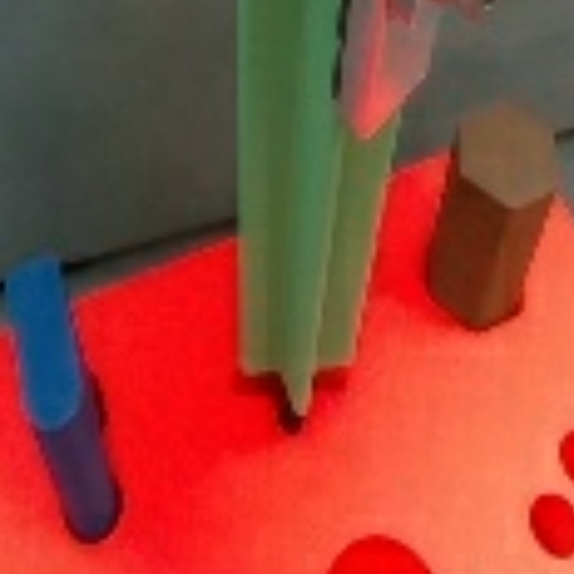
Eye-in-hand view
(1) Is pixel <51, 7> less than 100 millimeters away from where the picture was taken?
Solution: Nope
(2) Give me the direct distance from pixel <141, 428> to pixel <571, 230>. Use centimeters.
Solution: 16.2 centimeters
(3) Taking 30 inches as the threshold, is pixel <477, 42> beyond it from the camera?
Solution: Nope
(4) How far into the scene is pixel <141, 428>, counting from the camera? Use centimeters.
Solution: 24.9 centimeters
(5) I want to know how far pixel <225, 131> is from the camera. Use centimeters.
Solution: 32.9 centimeters
